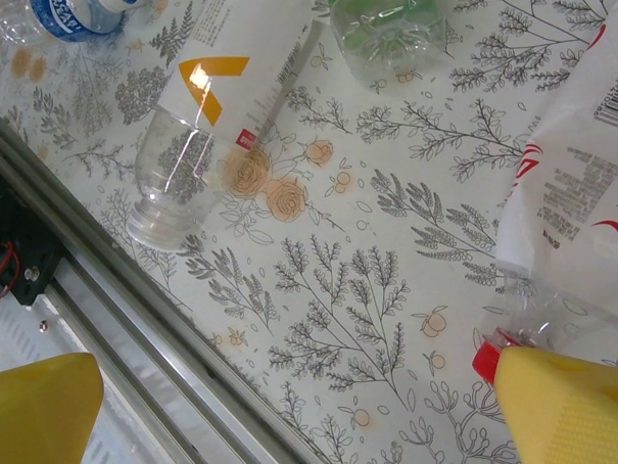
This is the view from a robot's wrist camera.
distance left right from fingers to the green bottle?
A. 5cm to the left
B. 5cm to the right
B
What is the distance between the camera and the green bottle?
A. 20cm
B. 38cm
A
